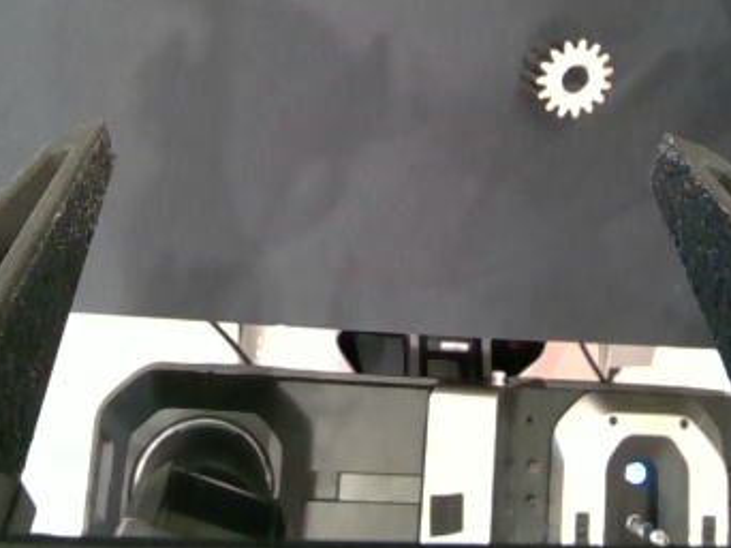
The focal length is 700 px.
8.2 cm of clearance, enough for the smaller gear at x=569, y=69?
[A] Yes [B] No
A
